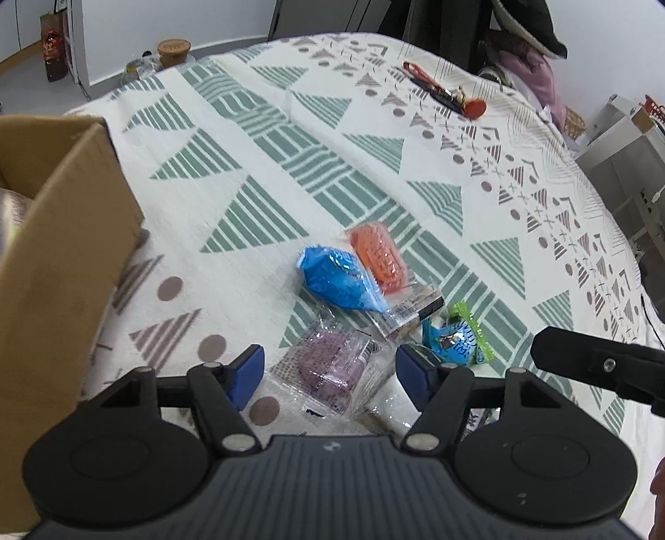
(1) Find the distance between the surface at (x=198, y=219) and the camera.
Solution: Maybe 214 millimeters.
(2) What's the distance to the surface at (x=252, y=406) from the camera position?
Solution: The depth is 156 millimeters.
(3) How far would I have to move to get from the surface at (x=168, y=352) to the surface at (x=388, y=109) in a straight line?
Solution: Estimated: 355 millimeters.
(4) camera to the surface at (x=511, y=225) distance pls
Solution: Maybe 306 millimeters.
